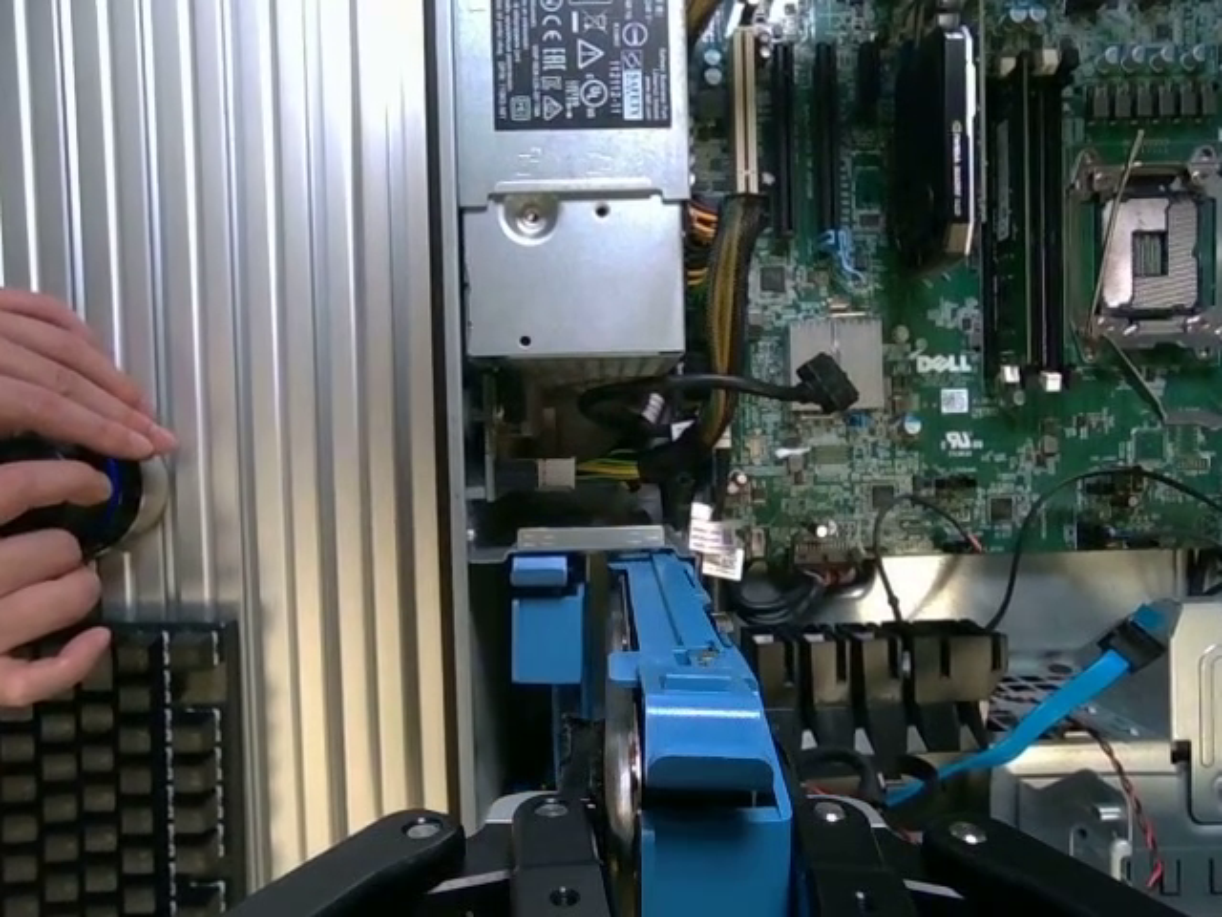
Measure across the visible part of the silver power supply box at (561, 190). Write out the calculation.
Actual span ≈ 6.5 cm
Edge pixels: (459, 192), (688, 188)
Span in pixels = √((688 − 459)² + (192 − 188)²) = 229 px
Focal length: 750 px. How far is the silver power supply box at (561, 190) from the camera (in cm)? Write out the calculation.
Depth = focal length × actual span ÷ span in pixels = 750 × 6.5 ÷ 229 = 21.3 cm
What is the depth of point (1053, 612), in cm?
38.1
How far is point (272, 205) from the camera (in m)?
0.382
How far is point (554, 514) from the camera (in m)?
0.277
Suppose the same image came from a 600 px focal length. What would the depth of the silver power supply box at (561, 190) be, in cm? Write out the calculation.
Depth = focal length × actual span ÷ span in pixels = 600 × 6.5 ÷ 229 = 17.0 cm
